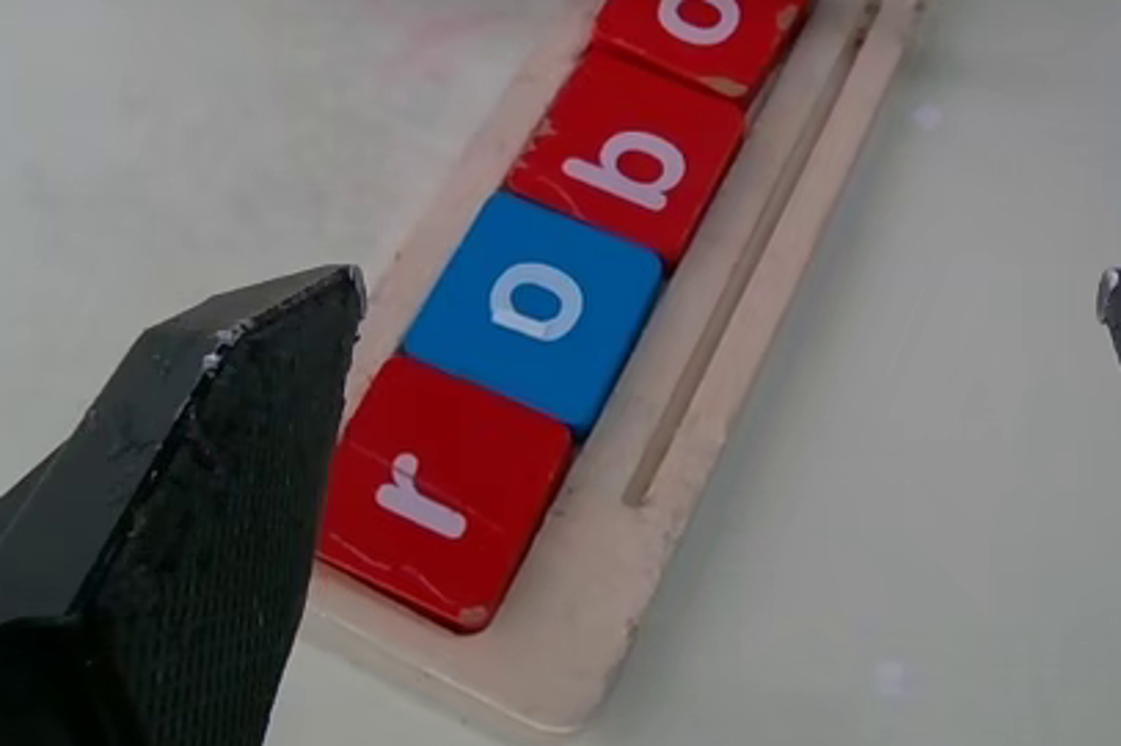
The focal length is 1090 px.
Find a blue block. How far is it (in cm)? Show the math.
Pixel: (535, 315)
Edges: (449, 265), (631, 350)
Apparent size = sqrt((631 - 449)**2 + (350 - 265)**2) = 201 px
Physical size ~ 3.1 cm
Depth = focal length * physical size / apparent size = 1090 * 3.1 / 201 = 16.8 cm
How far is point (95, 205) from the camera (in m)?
0.18
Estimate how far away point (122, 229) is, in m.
0.18
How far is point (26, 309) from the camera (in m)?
0.18
